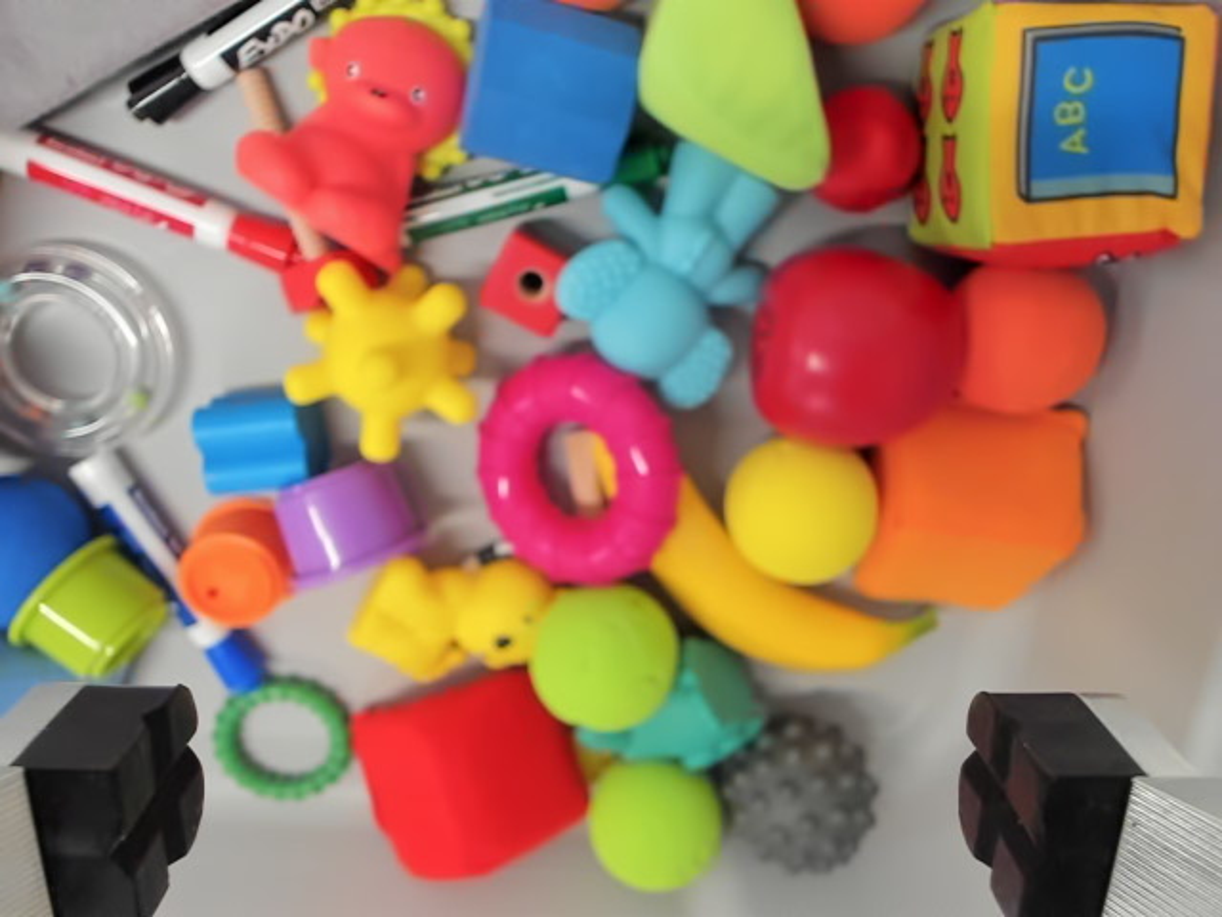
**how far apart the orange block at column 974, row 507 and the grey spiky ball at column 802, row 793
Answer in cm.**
14.1 cm

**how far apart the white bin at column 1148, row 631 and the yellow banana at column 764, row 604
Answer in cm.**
14.5 cm

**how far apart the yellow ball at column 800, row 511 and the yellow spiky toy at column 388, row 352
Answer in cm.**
16.7 cm

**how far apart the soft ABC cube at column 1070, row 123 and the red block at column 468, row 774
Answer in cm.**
33.5 cm

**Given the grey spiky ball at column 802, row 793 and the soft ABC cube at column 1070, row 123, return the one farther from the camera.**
The grey spiky ball

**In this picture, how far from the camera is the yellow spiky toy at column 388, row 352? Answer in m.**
0.354 m

